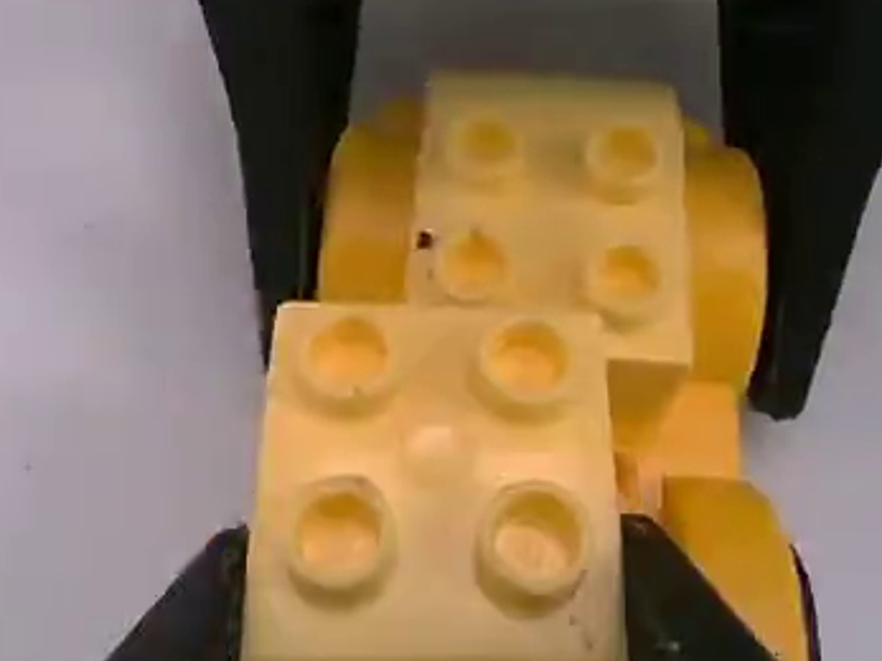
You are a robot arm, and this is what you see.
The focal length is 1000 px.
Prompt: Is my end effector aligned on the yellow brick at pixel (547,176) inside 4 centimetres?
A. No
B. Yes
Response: B.

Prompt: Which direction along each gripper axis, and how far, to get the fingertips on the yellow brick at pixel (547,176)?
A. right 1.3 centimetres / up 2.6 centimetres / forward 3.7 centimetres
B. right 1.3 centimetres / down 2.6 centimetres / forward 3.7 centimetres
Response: A.

